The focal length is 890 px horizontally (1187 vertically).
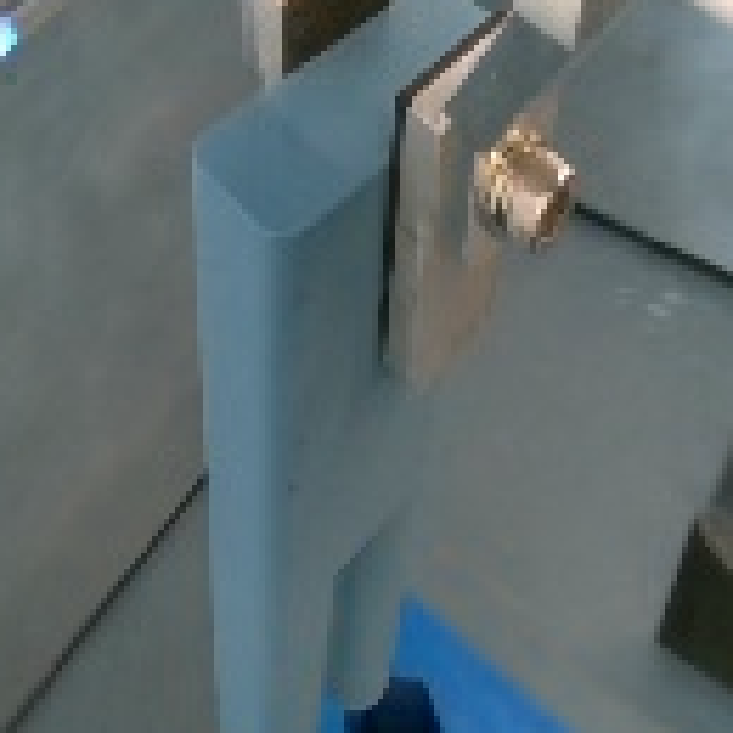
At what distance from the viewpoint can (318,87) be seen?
0.133 metres

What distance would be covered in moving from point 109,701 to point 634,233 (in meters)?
0.424

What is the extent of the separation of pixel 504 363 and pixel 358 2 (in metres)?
0.444

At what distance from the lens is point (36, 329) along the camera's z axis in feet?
1.525

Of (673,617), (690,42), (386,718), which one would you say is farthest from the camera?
(690,42)

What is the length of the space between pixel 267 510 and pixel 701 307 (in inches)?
20.17

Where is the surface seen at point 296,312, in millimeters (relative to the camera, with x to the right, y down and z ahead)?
(-10, -5, 122)

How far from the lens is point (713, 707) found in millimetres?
439

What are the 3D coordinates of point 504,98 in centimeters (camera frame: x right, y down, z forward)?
(1.7, -2.5, 11.5)

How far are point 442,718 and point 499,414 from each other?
19.8 cm

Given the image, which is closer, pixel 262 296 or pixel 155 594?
pixel 262 296

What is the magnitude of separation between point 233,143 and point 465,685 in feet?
0.994

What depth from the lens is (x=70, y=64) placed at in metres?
0.500

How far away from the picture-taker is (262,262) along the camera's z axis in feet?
0.386

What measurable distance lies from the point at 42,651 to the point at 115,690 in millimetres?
41

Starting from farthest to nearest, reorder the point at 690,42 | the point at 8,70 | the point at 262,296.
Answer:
the point at 690,42 → the point at 8,70 → the point at 262,296

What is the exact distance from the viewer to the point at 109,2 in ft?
1.710

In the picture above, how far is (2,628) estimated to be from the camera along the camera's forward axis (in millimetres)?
434

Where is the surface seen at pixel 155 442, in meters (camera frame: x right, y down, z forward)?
(-0.121, 0.033, 0.501)

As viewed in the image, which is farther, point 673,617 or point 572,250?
point 572,250

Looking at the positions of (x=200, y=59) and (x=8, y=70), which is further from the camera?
(x=200, y=59)

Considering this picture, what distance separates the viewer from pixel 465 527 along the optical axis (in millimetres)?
502

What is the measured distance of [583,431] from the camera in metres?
0.541
